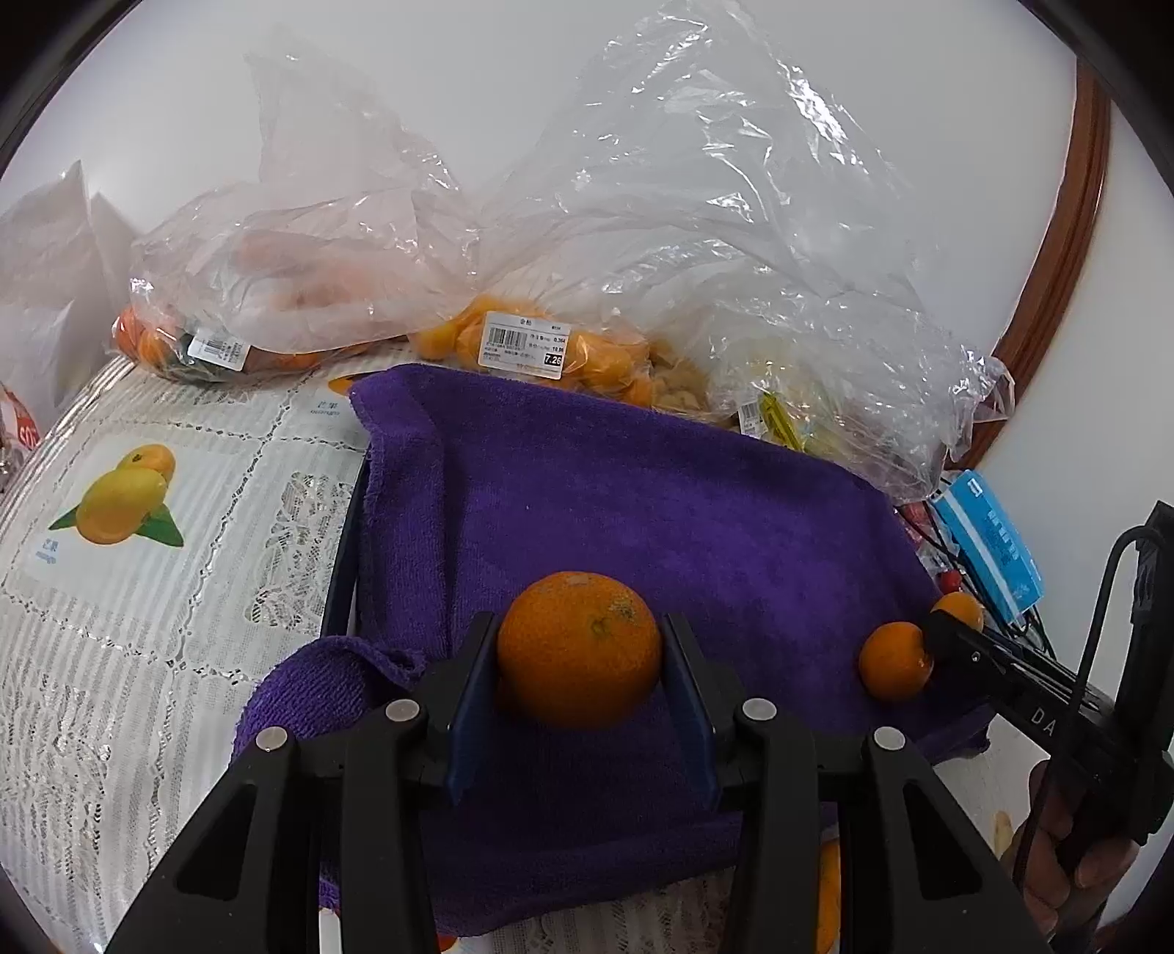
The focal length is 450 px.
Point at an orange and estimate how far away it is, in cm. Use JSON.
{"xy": [577, 641], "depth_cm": 9.4}
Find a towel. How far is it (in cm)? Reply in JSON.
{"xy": [499, 485], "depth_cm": 20.8}
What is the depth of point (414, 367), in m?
0.194
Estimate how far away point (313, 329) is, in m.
0.178
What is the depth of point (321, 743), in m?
0.067
